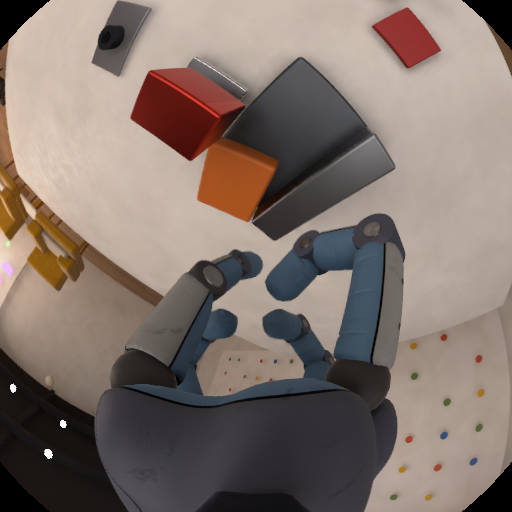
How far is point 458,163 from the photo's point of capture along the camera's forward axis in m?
0.24

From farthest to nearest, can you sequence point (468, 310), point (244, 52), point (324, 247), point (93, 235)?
point (93, 235) > point (468, 310) > point (244, 52) > point (324, 247)

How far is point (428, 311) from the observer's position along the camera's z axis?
0.67 meters

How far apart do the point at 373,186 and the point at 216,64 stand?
1.400ft

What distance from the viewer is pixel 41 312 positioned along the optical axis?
241.5 centimetres

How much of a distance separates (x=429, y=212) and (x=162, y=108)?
596 millimetres

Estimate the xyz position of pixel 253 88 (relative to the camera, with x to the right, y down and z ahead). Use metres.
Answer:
(-0.005, -0.323, 0.286)

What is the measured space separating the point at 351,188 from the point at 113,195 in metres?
0.79

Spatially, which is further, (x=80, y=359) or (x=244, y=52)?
(x=80, y=359)

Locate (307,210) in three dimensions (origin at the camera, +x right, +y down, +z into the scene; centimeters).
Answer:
(10.3, -9.1, 37.9)

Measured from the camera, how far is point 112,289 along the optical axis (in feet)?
12.74

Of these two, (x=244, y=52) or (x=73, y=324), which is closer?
(x=244, y=52)

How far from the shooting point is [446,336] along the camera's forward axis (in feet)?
3.52

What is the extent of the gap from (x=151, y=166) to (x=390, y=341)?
622 millimetres

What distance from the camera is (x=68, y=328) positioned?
279.5 centimetres

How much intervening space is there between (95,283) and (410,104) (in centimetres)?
545.6

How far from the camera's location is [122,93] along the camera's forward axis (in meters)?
0.30

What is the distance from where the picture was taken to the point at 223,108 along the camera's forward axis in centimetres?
18.7

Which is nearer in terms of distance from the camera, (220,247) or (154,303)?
(220,247)

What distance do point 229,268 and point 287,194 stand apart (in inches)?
12.08

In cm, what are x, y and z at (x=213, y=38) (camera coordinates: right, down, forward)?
(-8.1, -41.5, 20.5)

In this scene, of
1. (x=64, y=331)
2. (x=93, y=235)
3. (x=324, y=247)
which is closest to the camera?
(x=324, y=247)

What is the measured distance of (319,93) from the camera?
0.25m
